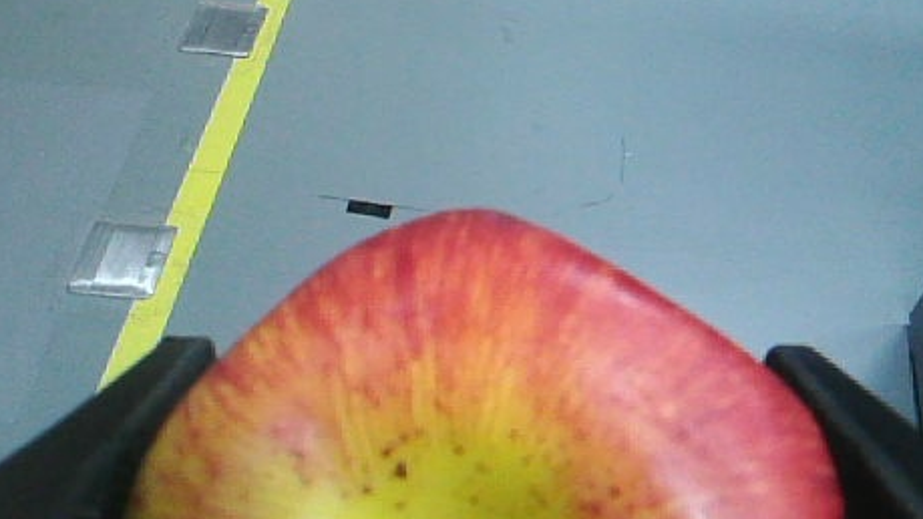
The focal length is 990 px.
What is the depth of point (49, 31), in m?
1.678
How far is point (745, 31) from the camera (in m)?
1.621
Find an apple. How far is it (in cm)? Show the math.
Location: (479, 459)
Endpoints: (153, 445), (823, 445)
Apparent size = 823 - 153 = 670 px
True size ~ 6.7 cm
Depth = focal length * true size / apparent size = 990 * 6.7 / 670 = 9.9 cm
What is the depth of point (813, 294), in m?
1.322
